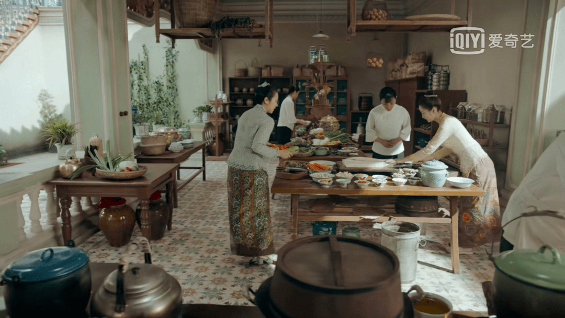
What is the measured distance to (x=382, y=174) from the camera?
437 centimetres

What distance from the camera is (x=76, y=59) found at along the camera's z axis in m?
4.64

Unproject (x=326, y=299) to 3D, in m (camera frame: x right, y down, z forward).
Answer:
(0.12, 0.39, 1.08)

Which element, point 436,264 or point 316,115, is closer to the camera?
point 436,264

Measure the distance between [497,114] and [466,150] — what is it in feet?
6.47

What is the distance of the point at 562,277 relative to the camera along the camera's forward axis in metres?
1.12

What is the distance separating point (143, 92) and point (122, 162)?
7333 millimetres

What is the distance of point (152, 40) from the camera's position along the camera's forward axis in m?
10.7

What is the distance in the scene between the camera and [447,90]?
7332mm

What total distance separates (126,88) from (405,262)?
4.32 meters

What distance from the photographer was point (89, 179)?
4.01 metres

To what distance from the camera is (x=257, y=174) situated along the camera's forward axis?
383cm

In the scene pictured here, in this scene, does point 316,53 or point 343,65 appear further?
point 343,65

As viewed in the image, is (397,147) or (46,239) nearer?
(46,239)

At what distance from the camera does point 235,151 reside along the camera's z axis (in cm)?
386

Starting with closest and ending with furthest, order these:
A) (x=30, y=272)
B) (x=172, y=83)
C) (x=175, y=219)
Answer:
(x=30, y=272), (x=175, y=219), (x=172, y=83)

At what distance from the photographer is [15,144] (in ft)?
24.2

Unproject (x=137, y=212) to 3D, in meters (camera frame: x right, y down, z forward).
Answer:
(-1.72, 0.64, 4.57)

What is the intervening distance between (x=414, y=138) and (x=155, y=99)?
23.2ft

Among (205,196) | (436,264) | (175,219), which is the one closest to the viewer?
(436,264)

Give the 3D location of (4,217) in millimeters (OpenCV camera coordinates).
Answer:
(-2541, 539, 3521)

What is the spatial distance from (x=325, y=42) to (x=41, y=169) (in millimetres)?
9191

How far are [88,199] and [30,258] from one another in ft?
13.0
